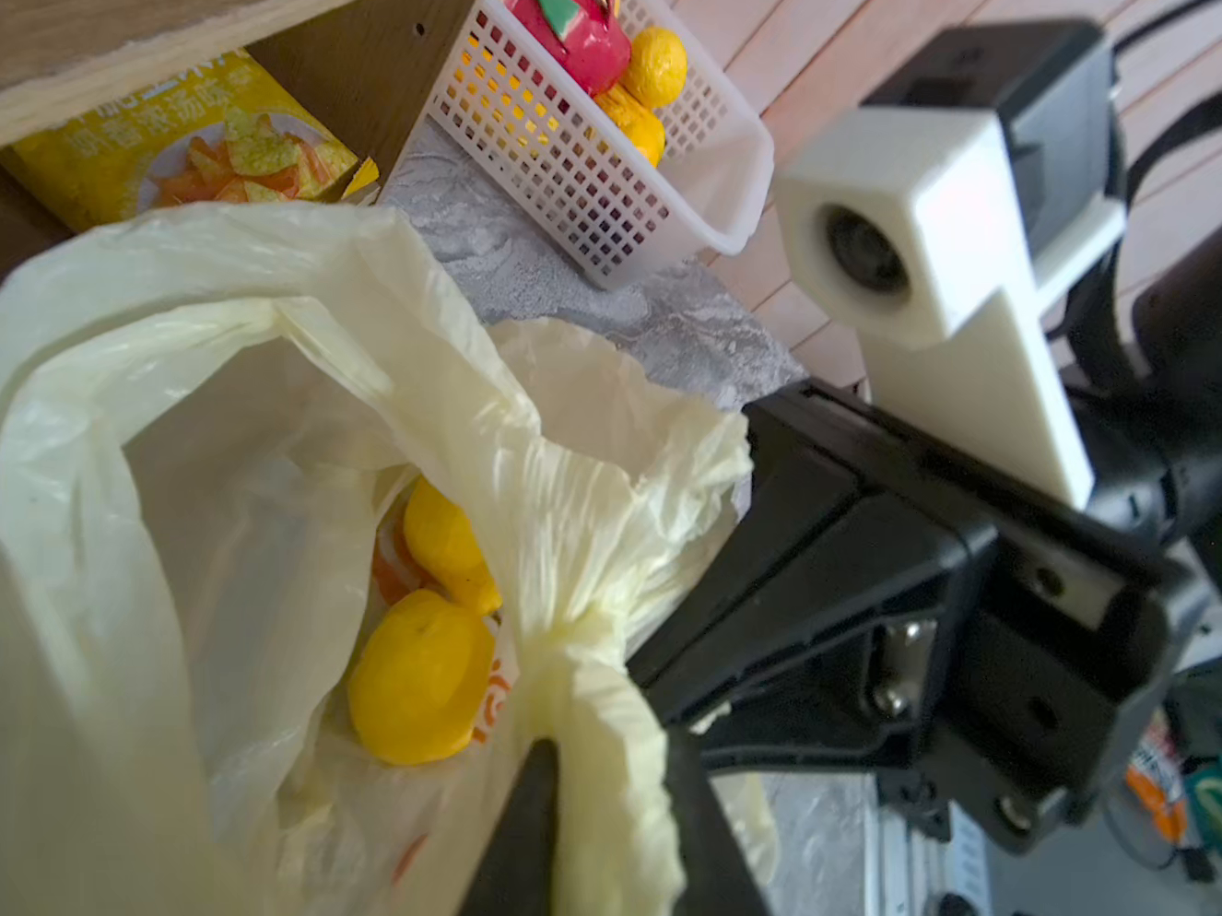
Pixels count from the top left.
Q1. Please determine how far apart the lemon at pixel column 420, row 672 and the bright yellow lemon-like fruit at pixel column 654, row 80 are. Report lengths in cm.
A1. Best guess: 46 centimetres.

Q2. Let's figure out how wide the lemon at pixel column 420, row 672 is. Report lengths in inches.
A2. 2 inches

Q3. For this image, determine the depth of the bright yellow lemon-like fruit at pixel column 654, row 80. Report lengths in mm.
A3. 509 millimetres or so.

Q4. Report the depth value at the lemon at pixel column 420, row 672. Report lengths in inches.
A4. About 9 inches.

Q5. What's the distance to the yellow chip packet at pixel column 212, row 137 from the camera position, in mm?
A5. 266 millimetres.

